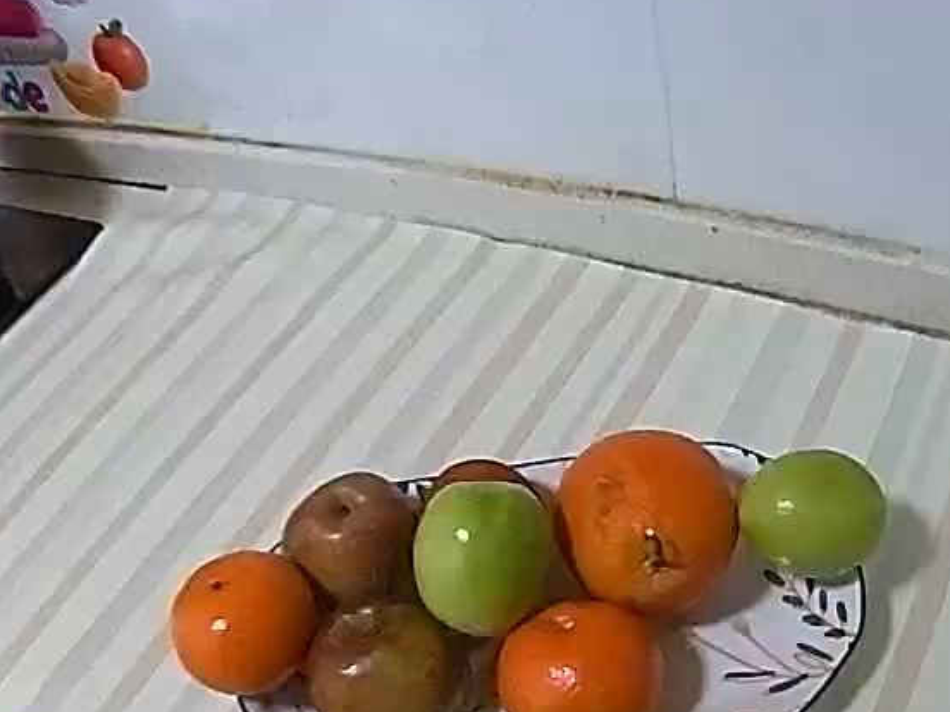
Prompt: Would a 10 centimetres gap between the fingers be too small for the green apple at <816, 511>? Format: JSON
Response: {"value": false}

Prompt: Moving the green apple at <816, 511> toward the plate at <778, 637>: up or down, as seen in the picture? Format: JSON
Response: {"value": "down"}

